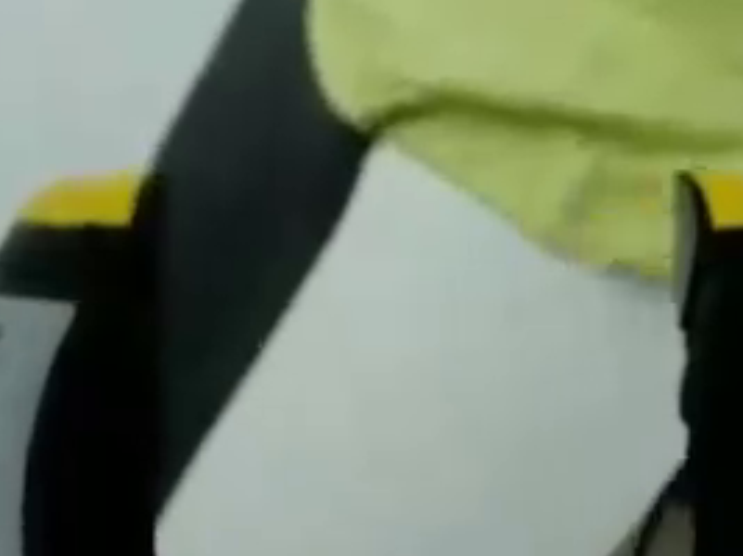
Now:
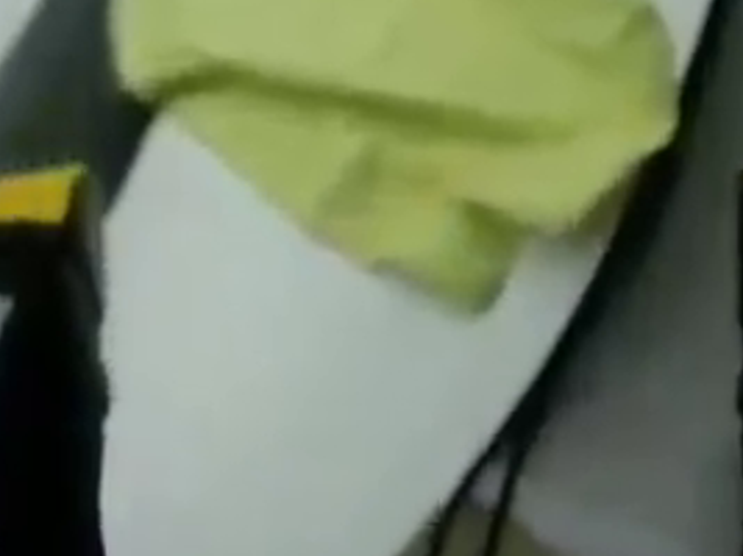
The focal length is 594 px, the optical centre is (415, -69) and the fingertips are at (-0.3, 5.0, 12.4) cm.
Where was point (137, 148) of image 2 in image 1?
[358, 171]
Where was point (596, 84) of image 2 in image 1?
out of view
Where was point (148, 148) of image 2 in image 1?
[369, 171]
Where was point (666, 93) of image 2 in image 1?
out of view
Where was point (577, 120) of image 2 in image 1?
out of view
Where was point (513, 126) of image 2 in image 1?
[708, 139]
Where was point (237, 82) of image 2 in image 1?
[459, 108]
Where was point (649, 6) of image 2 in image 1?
out of view
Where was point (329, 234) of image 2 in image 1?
[558, 242]
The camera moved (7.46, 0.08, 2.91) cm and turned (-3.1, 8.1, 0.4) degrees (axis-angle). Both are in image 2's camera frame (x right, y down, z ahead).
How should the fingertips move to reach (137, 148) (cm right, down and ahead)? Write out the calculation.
In image 1: (358, 171)
Lens distortion: too large to triangulate
Estimated depth ≈ 28.1 cm
Right of the camera ≈ -15.1 cm
Down from the camera ≈ 11.8 cm
Offset = (right, down, depth) - fingertips = (-15.1, 11.8, 28.1) - (-0.3, 5.0, 12.4) = (-14.8, 6.8, 15.7) cm
Between the fingers? no
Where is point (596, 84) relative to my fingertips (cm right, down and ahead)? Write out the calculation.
In image 1: out of view, so can't triangulate
Estimated depth ≈ 29.2 cm
Right of the camera ≈ 9.4 cm
Down from the camera ≈ 8.0 cm
Offset = (right, down, depth) - fingertips = (9.4, 8.0, 29.2) - (-0.3, 5.0, 12.4) = (9.7, 3.0, 16.8) cm
Between the fingers? no
